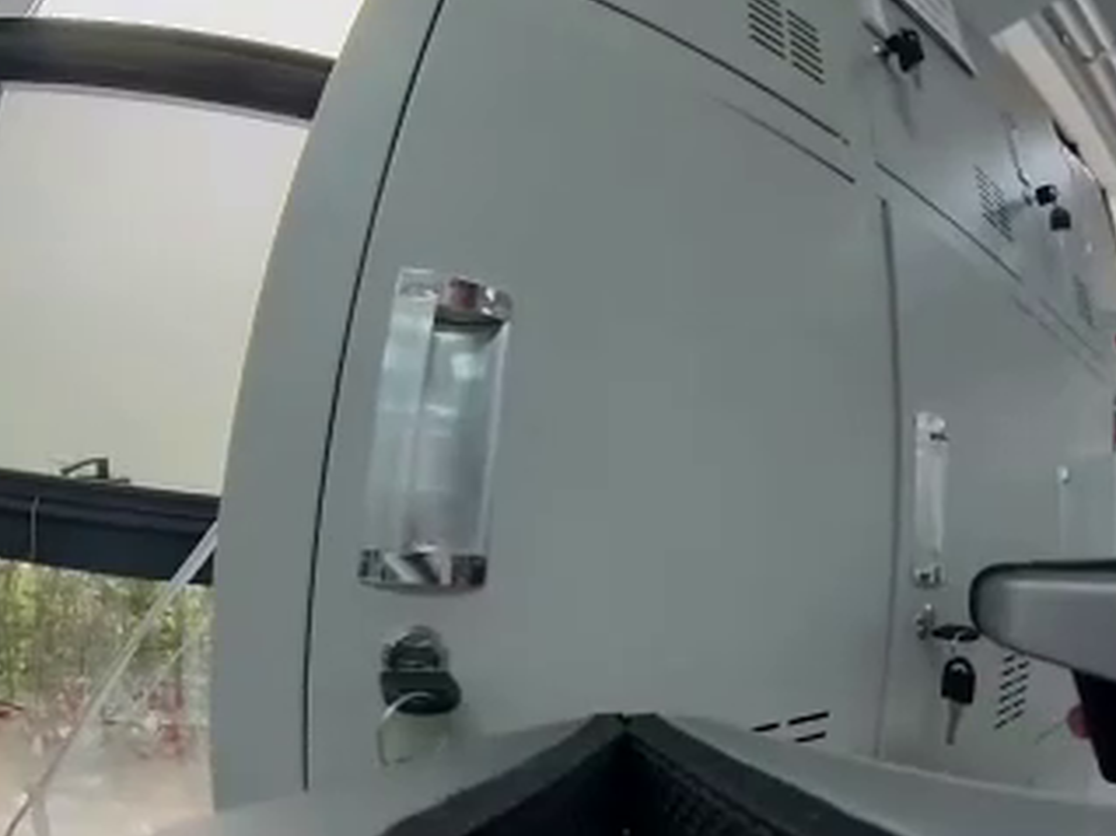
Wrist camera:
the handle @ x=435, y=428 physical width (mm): 40
